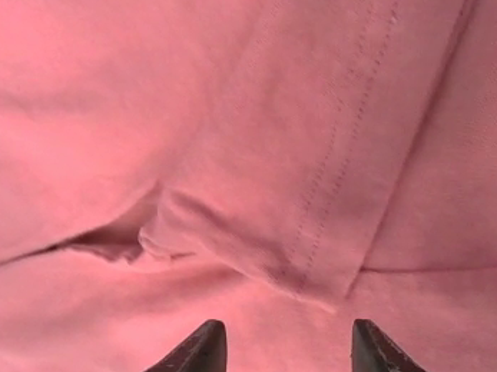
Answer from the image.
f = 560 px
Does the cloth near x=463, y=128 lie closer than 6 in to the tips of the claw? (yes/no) yes
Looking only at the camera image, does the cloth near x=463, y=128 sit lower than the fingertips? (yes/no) no
